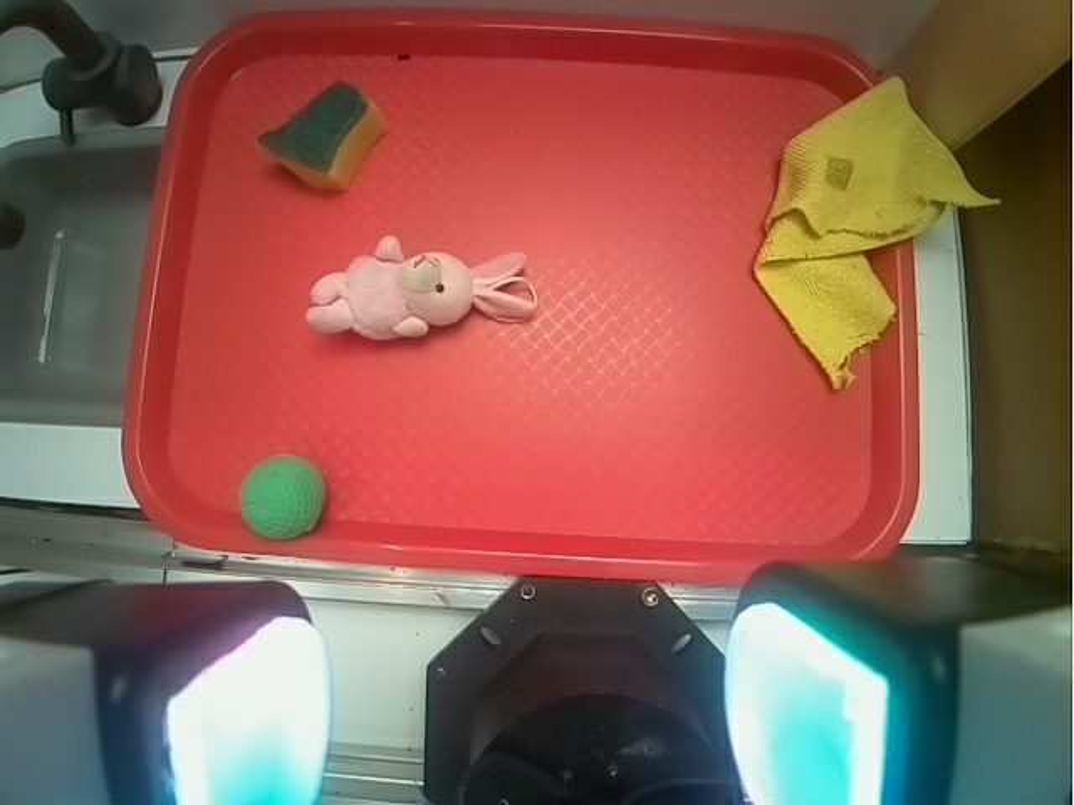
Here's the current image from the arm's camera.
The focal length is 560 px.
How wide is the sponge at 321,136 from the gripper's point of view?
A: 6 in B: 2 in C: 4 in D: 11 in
B: 2 in
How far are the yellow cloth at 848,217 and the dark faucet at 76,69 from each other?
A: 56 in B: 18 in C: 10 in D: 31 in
B: 18 in
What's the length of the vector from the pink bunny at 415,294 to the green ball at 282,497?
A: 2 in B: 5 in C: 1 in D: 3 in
B: 5 in
